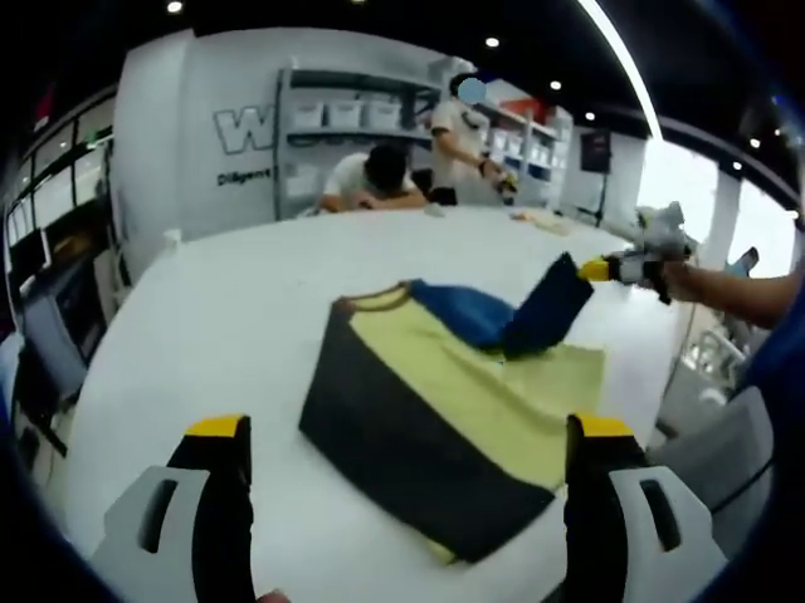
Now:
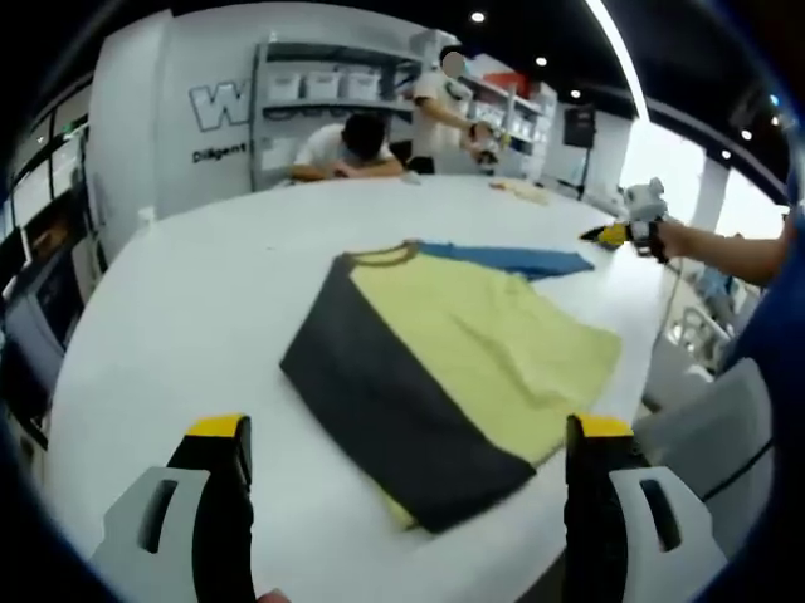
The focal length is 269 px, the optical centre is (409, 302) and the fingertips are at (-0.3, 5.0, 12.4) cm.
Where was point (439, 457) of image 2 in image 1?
[461, 488]
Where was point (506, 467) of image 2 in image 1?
[527, 496]
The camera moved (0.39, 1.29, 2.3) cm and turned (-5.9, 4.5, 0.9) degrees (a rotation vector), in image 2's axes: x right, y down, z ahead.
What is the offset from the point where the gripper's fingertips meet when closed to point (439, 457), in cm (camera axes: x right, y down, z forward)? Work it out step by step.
In image 1: (461, 488)
Lens distortion: too large to triangulate
Estimated depth: about 18.9 cm
Right of the camera: about 2.5 cm
Down from the camera: about 12.5 cm
Offset = (right, down, depth) - fingertips = (2.5, 12.5, 18.9) - (-0.3, 5.0, 12.4) = (2.8, 7.5, 6.5) cm
Would the fingertips close on that exact spot? no
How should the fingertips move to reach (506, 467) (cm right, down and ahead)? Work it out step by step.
In image 1: (527, 496)
Lens distortion: too large to triangulate
Estimated depth: about 17.8 cm
Right of the camera: about 7.9 cm
Down from the camera: about 13.5 cm
Offset = (right, down, depth) - fingertips = (7.9, 13.5, 17.8) - (-0.3, 5.0, 12.4) = (8.2, 8.5, 5.4) cm
Would the fingertips close on that exact spot? no
